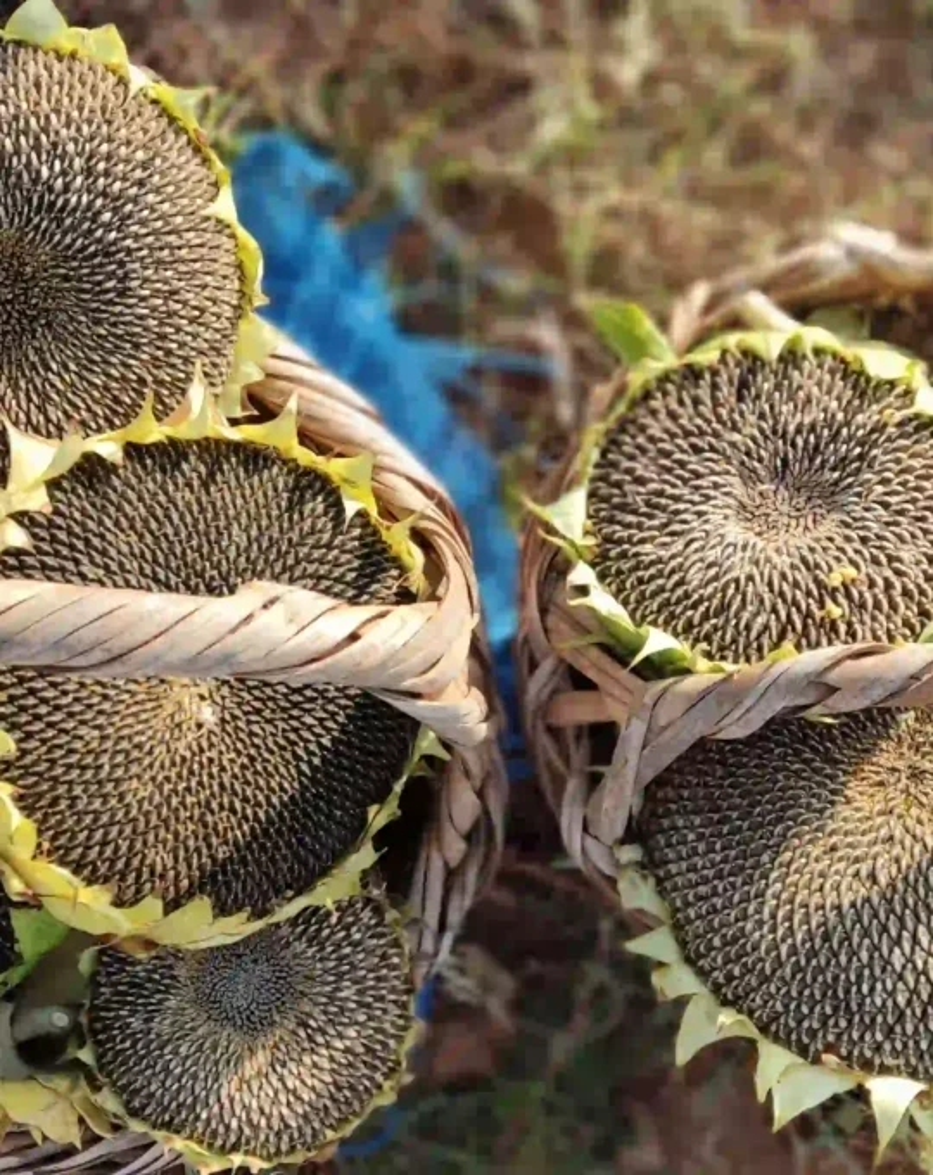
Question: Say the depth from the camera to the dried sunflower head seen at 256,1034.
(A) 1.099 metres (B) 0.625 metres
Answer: (A) 1.099 metres

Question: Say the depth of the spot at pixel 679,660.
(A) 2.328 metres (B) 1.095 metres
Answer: (B) 1.095 metres

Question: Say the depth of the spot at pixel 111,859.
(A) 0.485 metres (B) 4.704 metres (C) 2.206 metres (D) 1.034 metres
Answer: (D) 1.034 metres

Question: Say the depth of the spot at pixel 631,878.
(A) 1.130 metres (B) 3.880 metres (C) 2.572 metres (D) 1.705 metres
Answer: (A) 1.130 metres

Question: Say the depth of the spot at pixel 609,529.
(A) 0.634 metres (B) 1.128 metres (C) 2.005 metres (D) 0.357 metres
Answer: (B) 1.128 metres

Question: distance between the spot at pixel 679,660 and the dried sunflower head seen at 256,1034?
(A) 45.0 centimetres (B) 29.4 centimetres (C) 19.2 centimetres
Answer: (B) 29.4 centimetres

